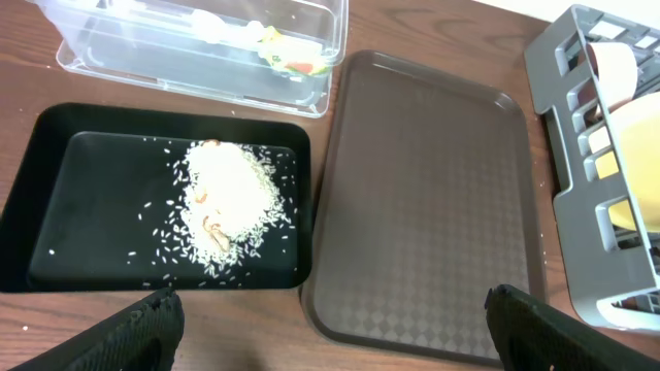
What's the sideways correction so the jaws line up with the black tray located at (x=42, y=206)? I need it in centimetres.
Just about 28.2 centimetres to the left.
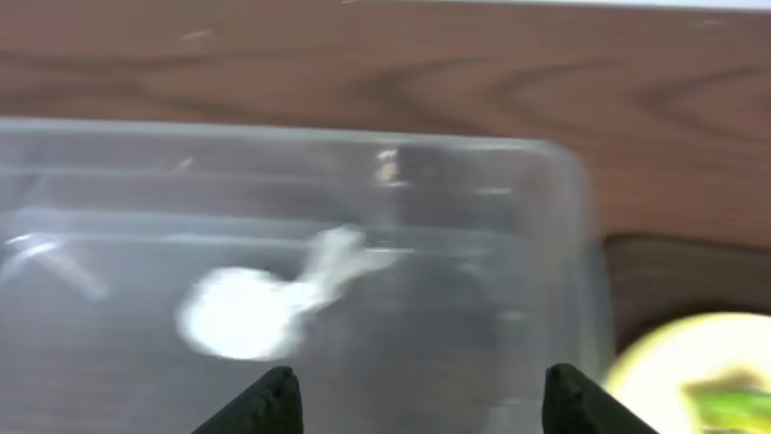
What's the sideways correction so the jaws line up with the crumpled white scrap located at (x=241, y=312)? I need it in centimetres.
Just about 9.2 centimetres to the left.
